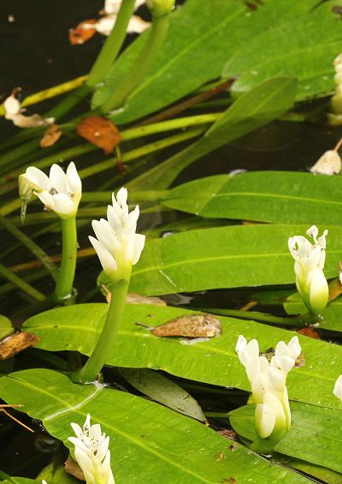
<question>Give me the range from the camera to the green leaf at 227,128. A rough figure will do. Don't use digits.</question>
<answer>ninety-three centimetres</answer>
<question>What's the depth of the white flower spike at 269,385 in this frame? A rough figure will do. Don't use digits.</question>
<answer>sixty-four centimetres</answer>
<question>Looking at this photo, what's the depth of the debris on water at 190,326? A rough figure will do. Don't use digits.</question>
<answer>seventy-four centimetres</answer>
<question>Between the spot at 310,207 and the thick green stalk at 105,335, which is nearer the lens?</question>
<answer>the thick green stalk at 105,335</answer>
<question>what depth is the green flower stem at 260,317 at
A rough figure will do. Don't use digits.</question>
<answer>seventy-seven centimetres</answer>
<question>Which is nearest the camera out of the spot at 87,313 and the spot at 250,15?</question>
<answer>the spot at 87,313</answer>
